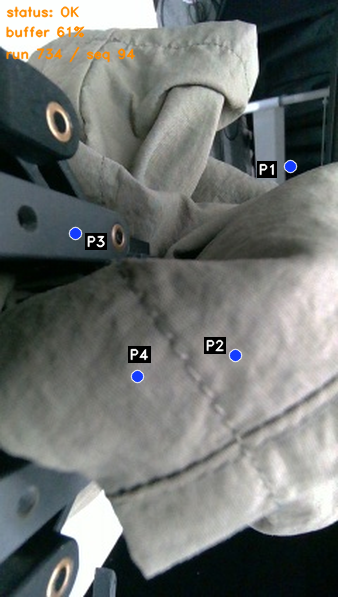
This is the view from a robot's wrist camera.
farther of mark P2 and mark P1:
mark P1
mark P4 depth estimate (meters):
0.057
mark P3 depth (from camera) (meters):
0.071
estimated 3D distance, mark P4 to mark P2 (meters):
0.019
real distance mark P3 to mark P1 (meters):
1.698
